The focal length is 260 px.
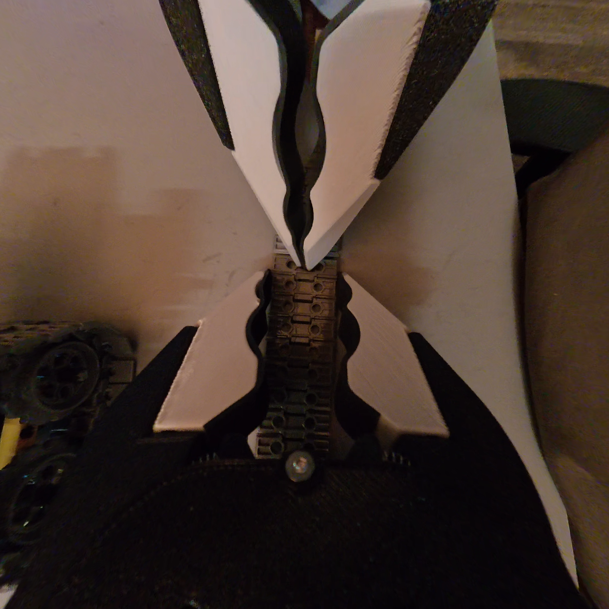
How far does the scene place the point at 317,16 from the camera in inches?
3.77

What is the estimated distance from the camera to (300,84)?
0.291 ft

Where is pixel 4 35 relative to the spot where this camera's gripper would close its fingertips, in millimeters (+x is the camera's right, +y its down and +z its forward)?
(-205, -169, 22)

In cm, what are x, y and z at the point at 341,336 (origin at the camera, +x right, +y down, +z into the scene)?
(1.6, 1.4, 11.0)

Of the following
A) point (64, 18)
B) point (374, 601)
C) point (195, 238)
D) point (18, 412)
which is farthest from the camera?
point (64, 18)

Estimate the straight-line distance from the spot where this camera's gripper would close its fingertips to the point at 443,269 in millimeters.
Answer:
87

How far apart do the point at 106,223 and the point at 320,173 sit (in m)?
0.139

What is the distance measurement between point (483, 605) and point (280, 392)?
0.348 feet

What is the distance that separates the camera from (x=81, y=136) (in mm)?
164

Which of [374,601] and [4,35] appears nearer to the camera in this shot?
[374,601]

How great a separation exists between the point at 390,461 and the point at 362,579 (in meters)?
0.028

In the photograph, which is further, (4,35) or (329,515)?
(4,35)

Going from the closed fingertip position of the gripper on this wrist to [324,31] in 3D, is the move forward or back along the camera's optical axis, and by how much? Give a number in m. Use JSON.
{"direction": "back", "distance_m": 0.085}

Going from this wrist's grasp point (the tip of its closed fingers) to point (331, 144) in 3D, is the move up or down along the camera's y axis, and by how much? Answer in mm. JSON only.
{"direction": "up", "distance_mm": 39}

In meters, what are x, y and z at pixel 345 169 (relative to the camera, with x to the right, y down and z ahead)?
(0.015, -0.048, 0.090)

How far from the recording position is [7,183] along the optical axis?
15.6 centimetres

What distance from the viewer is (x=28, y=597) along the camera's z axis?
4.0 cm

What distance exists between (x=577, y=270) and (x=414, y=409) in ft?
0.453

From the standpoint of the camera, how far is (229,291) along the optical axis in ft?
0.494

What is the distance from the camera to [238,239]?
156 mm

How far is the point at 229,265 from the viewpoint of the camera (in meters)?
0.153

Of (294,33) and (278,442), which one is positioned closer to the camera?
(294,33)

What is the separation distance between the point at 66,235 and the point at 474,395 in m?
0.215

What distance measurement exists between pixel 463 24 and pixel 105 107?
21.1 cm

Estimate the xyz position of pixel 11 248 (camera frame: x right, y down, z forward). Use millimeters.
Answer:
(-170, -32, 149)

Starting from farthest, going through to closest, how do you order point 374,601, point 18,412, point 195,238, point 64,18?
point 64,18
point 195,238
point 18,412
point 374,601

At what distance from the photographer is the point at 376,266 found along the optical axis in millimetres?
157
